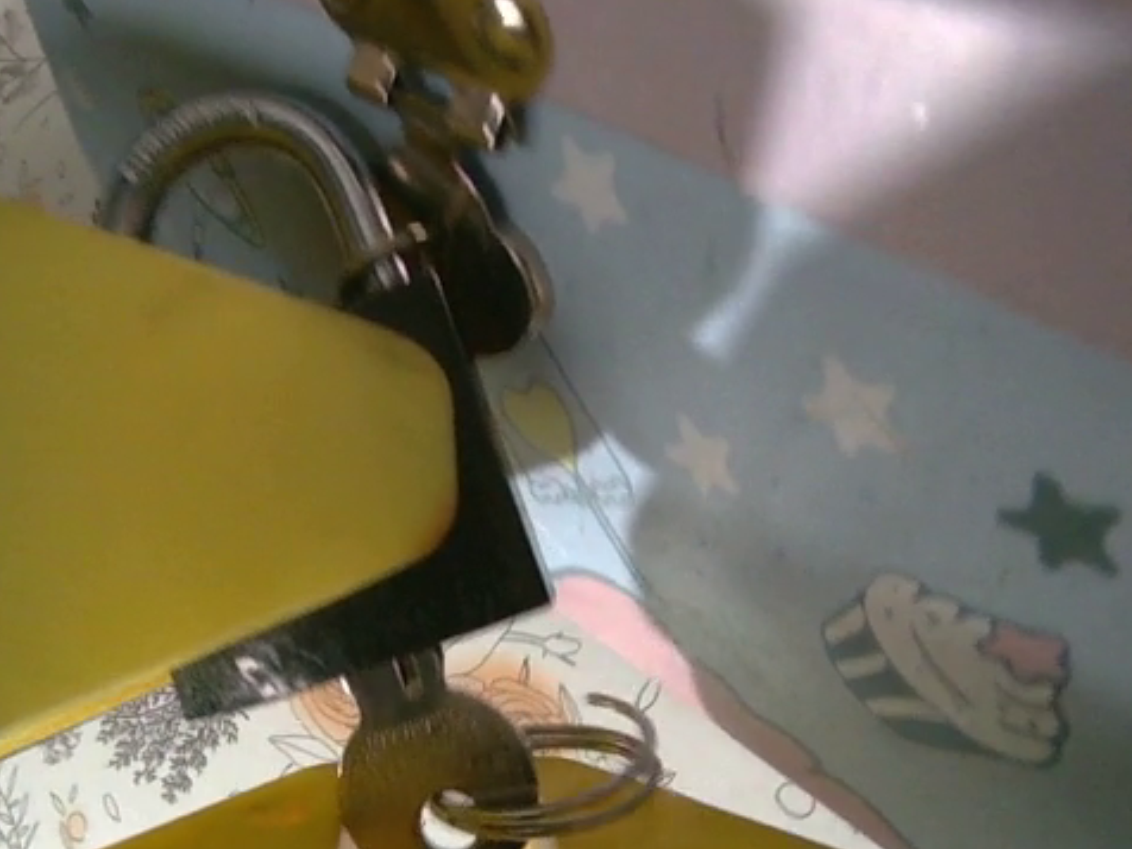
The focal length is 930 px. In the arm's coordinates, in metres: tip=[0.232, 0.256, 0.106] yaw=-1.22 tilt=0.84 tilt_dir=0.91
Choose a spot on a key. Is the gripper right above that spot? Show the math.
Key: pixel (426, 795)
Going straight down, the gripper lands at: (444, 807)
Offset right in the picture ≈ 0.005 m
Offset up in the picture ≈ 0.003 m
Picture right, in the arm's axes = (cos(yaw), sin(yaw)) = (cos(-1.22), sin(-1.22)) = (0.344, -0.939)
Picture up, in the arm's axes = (-sin(yaw), cos(yaw)) = (0.939, 0.344)
Move = offset right * picture right + offset up * picture up = 0.005 * (0.344, -0.939) + 0.003 * (0.939, 0.344) = (0.005, -0.004) m
Target = tip + move = (0.232, 0.256) + (0.005, -0.004) = (0.237, 0.252) m
Length of the move = sqrt(0.005^2 + (-0.004)^2) = 0.006 m
Lined up (within 0.02 m)? 0.006 < 0.02, so yes
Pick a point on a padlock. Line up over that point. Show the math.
Padlock: pixel (462, 562)
Going straight down, the gripper lands at: (444, 807)
Offset right in the picture ≈ 0.016 m
Offset up in the picture ≈ 0.022 m
Picture right, in the arm's axes = (cos(yaw), sin(yaw)) = (cos(-1.22), sin(-1.22)) = (0.344, -0.939)
Picture up, in the arm's axes = (-sin(yaw), cos(yaw)) = (0.939, 0.344)
Move = offset right * picture right + offset up * picture up = 0.016 * (0.344, -0.939) + 0.022 * (0.939, 0.344) = (0.026, -0.007) m
Target = tip + move = (0.232, 0.256) + (0.026, -0.007) = (0.258, 0.249) m
Length of the move = sqrt(0.026^2 + (-0.007)^2) = 0.027 m
Lined up before moving (within 0.02 m)? 0.027 >= 0.02, so no
